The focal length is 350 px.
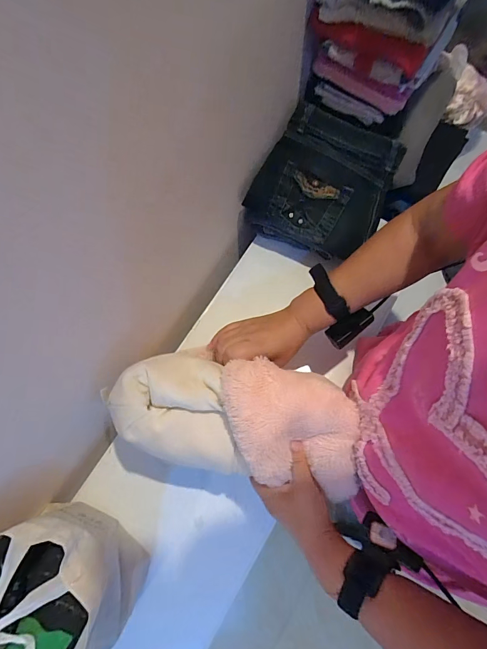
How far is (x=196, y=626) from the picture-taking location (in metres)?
0.546

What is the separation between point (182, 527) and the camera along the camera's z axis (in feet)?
1.927

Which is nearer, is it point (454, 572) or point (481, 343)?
point (481, 343)

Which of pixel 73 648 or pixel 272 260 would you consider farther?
pixel 272 260

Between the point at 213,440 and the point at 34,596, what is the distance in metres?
0.242

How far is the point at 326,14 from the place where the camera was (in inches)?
19.76

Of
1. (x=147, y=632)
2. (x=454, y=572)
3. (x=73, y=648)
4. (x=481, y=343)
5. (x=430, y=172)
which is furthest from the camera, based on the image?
(x=430, y=172)

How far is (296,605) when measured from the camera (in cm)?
114.2

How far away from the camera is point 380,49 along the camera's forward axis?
0.504 metres

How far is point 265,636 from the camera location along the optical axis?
3.725 ft

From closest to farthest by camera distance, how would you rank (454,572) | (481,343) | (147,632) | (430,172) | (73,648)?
(481,343), (454,572), (73,648), (147,632), (430,172)

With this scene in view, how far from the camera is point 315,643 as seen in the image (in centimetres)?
113.2

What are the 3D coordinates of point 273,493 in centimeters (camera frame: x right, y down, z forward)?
(3.8, 21.3, 44.2)

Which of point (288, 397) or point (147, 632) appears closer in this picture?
point (288, 397)

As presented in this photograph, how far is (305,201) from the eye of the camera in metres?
0.619

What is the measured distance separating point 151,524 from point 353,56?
80.6cm

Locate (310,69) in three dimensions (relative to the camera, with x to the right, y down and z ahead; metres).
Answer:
(0.117, -0.448, 0.621)

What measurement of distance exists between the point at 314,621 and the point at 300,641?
7.7cm

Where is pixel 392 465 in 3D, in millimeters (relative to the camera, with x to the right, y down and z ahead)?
(148, 140, 348)

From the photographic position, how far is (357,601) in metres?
0.370

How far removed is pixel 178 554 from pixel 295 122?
2.477 feet

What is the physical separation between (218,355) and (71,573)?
0.985ft

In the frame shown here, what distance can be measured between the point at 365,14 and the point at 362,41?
0.038m
